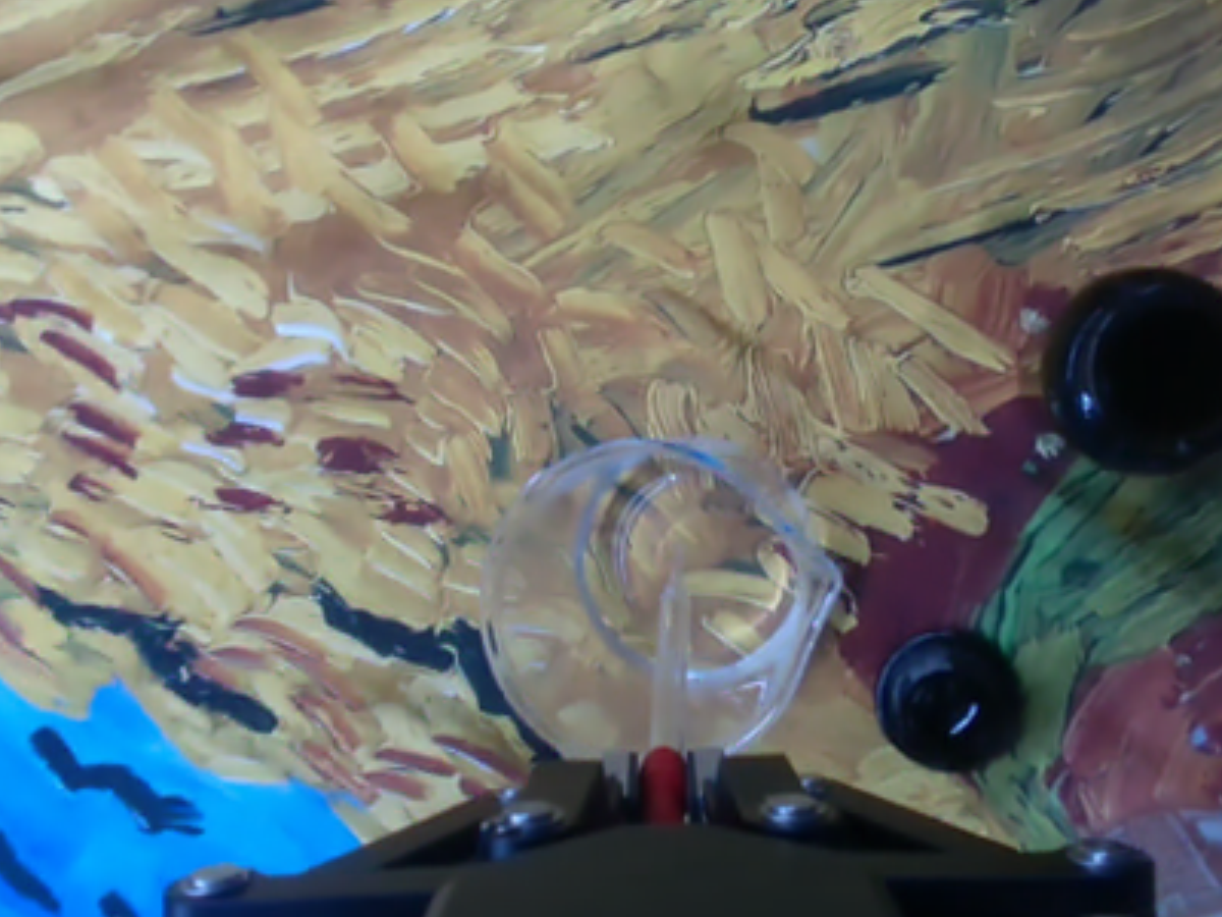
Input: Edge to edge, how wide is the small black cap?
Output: approximately 4.5 centimeters
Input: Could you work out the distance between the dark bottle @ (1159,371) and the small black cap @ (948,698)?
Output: approximately 13.4 centimeters
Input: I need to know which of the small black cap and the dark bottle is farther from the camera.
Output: the small black cap
